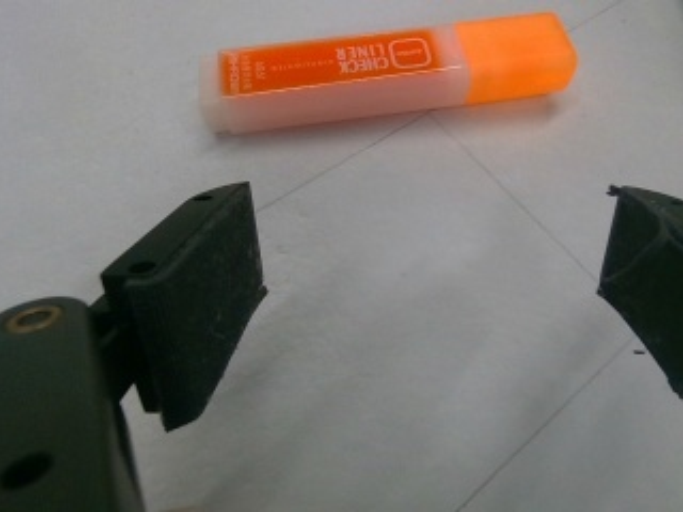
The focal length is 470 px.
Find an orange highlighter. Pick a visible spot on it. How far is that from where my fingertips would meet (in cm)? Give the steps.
Where the fingertips would meet: pixel (421, 236), depth ≈ 10.8 cm
Orange highlighter: pixel (496, 58), depth ≈ 14.2 cm
Ahead = object depth - fingertip depth = 14.2 - 10.8 = 3.4 cm
Right of the fingertips ≈ 2.4 cm
Down from the fingertips ≈ -5.6 cm
Straight-line distance = sqrt(ahead^2 + right^2 + down^2) = sqrt(3.4^2 + 2.4^2 + (-5.6)^2) = 7.0 cm
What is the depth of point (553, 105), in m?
0.159
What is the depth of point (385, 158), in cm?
14.4
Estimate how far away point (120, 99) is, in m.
0.147
